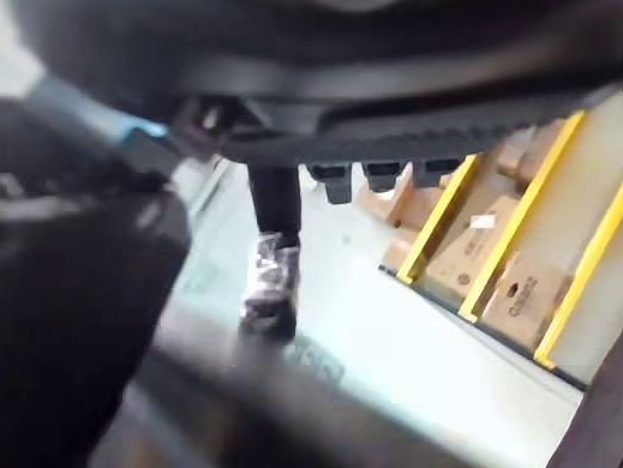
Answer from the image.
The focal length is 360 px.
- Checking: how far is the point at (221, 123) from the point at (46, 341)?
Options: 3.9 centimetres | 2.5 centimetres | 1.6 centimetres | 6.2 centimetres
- 3.9 centimetres
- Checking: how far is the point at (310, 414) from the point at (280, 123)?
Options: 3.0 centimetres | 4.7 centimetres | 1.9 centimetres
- 4.7 centimetres
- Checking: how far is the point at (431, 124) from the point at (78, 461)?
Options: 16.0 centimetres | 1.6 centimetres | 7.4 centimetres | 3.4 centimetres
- 7.4 centimetres
